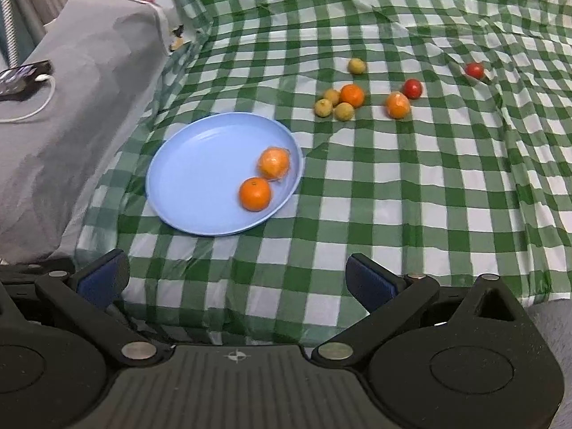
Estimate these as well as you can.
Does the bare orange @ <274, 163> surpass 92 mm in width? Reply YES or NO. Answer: NO.
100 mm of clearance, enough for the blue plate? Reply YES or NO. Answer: NO.
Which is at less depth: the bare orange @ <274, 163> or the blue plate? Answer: bare orange
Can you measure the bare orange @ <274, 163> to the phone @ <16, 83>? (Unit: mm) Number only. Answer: 389
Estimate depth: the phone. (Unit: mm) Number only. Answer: 401
